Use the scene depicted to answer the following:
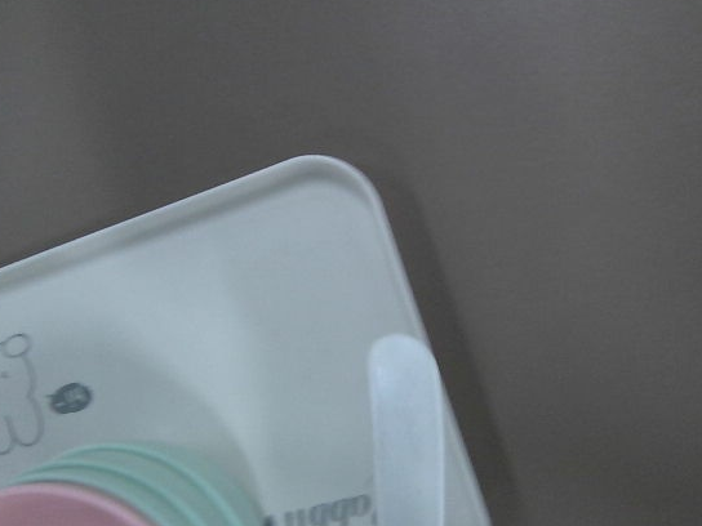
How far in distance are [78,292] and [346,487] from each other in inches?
7.03

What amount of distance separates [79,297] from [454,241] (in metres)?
0.205

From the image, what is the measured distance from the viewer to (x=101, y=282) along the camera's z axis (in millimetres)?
323

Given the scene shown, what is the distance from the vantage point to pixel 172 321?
12.35 inches

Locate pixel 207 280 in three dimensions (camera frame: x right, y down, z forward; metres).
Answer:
(-0.074, 0.009, 0.308)

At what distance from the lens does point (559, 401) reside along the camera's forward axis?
0.884 feet

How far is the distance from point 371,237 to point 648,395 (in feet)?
0.469

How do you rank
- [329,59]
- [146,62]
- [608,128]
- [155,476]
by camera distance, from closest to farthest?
[155,476] < [608,128] < [329,59] < [146,62]

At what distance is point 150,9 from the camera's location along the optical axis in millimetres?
313

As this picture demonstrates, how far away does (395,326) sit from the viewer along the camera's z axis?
0.937 ft

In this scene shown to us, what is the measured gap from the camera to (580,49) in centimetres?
26.5

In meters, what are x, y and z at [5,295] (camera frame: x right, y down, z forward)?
(-0.195, 0.019, 0.337)

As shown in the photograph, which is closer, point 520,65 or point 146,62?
point 520,65

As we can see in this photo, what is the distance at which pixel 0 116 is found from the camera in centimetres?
33.6

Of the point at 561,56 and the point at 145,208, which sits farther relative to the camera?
the point at 145,208

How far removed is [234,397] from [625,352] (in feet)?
0.621

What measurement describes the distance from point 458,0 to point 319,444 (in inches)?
8.73

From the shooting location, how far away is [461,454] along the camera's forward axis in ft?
0.904

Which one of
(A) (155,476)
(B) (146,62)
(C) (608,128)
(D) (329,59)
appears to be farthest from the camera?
(B) (146,62)

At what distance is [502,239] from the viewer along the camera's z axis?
0.899ft

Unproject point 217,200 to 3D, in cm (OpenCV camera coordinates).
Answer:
(-6.8, -3.2, 30.4)

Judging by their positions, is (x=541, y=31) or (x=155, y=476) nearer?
(x=155, y=476)

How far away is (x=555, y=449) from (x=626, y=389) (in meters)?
0.041
